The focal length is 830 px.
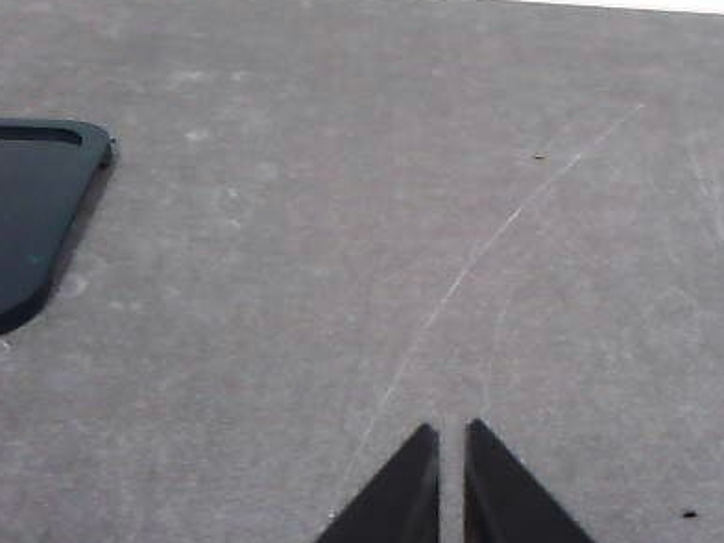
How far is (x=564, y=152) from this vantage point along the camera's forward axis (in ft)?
1.53

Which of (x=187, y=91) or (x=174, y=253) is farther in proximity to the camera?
(x=187, y=91)

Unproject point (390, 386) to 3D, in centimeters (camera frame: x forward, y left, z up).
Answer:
(30.2, -1.0, -4.2)

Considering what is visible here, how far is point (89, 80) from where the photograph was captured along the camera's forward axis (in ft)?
1.64

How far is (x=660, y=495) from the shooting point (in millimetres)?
266

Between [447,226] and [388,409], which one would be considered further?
[447,226]

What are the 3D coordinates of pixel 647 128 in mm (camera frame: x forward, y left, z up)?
(503, -177, 89)

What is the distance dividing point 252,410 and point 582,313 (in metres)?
0.14

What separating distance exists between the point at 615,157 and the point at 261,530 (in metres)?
0.31

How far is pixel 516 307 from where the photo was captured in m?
0.34

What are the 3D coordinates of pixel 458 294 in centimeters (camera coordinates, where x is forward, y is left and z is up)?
(35.0, -4.1, -1.0)

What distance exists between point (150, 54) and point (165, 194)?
176 millimetres

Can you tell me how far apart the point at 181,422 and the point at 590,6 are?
0.56 meters

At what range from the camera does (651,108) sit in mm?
532

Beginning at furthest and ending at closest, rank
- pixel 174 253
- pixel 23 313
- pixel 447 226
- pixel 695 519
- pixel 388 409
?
pixel 447 226 → pixel 174 253 → pixel 23 313 → pixel 388 409 → pixel 695 519

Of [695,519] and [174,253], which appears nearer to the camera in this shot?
[695,519]

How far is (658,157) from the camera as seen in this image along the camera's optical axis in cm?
46.9

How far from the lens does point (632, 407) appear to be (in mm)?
299

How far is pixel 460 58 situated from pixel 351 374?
0.34m

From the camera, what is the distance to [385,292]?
349 mm

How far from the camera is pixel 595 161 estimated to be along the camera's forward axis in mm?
462

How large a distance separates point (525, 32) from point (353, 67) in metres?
0.17

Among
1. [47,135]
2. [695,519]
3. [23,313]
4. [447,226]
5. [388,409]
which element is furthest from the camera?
[47,135]
